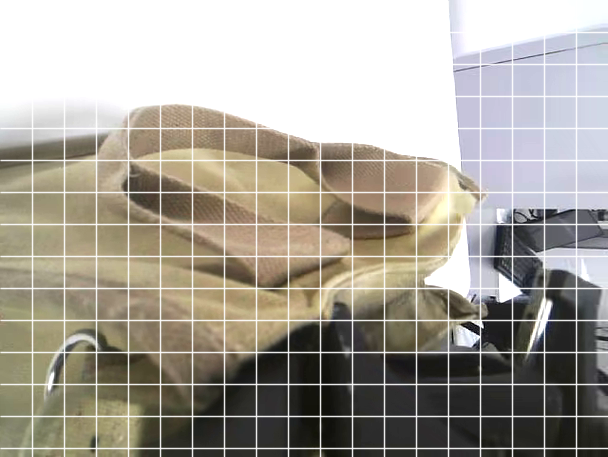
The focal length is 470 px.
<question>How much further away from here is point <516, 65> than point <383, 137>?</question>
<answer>0.633 m</answer>
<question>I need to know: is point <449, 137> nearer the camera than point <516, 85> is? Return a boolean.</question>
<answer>true</answer>
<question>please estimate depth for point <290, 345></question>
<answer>0.092 m</answer>
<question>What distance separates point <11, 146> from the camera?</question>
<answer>0.234 m</answer>
